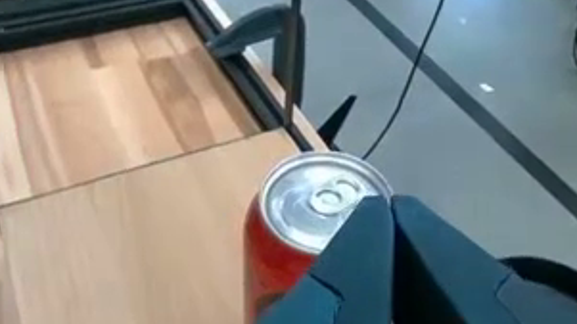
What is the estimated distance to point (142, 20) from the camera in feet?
2.08

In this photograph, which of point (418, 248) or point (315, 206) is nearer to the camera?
point (418, 248)

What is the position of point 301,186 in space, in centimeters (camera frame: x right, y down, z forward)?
(0.6, 1.0, 25.3)

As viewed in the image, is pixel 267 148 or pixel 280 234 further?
pixel 267 148

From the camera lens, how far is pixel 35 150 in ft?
1.64

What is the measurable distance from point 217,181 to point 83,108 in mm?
182

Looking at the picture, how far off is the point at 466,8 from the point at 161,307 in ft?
7.47

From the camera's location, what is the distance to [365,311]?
6.6cm

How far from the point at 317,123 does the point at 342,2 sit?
73.7 cm

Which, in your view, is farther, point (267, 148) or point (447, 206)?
point (447, 206)

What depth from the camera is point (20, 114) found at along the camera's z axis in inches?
20.89

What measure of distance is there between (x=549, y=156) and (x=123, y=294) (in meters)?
1.66

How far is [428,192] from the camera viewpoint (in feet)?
5.40

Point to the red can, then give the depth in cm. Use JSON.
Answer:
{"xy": [301, 234], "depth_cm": 23.5}

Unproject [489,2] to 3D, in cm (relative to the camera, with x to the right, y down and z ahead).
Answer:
(81.7, -64.3, 241.1)

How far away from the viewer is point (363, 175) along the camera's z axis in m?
0.26

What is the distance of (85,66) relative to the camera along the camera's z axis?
0.58m

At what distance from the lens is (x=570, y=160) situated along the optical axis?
176.3cm
